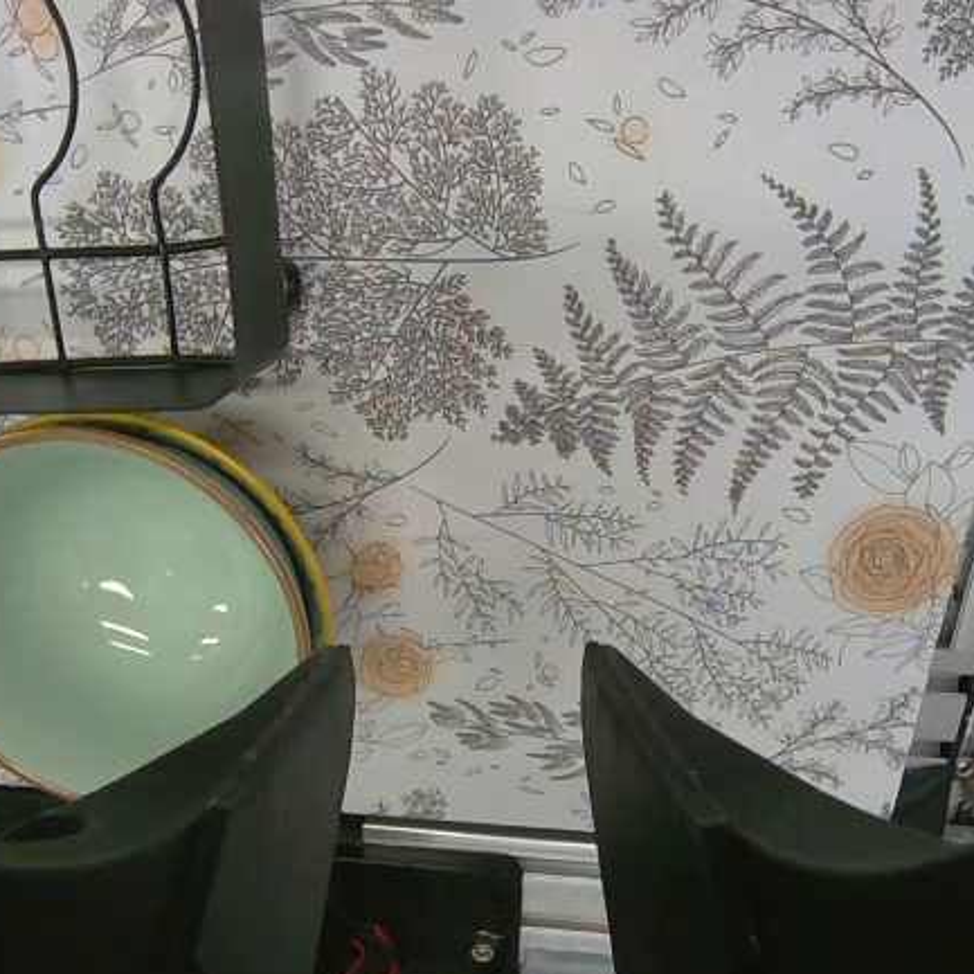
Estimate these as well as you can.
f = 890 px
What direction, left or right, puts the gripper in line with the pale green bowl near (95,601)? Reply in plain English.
Confirmed: left.
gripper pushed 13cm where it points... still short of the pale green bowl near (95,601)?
No
